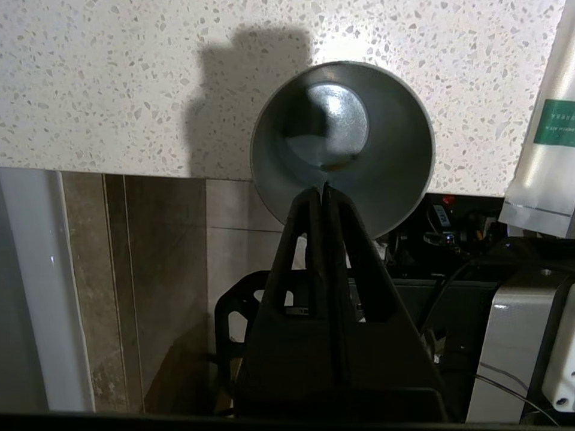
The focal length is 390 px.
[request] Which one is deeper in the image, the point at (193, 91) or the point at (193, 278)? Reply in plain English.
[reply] Between the point at (193, 278) and the point at (193, 91), the greater distance from the camera belongs to the point at (193, 278).
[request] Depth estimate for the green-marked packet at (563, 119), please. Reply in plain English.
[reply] Looking through the camera, the green-marked packet at (563, 119) is about 245 millimetres away.
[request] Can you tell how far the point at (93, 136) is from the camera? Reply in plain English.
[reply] The distance between the camera and the point at (93, 136) comes out to 274 millimetres.
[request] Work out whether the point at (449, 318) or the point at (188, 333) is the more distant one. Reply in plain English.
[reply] Out of the point at (449, 318) and the point at (188, 333), the one further from the camera is the point at (188, 333).
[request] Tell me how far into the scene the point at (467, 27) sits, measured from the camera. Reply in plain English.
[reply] In camera coordinates, the point at (467, 27) has a depth of 242 millimetres.
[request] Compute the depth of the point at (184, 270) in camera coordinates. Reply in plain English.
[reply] The point at (184, 270) lies at roughly 1033 millimetres from the camera.
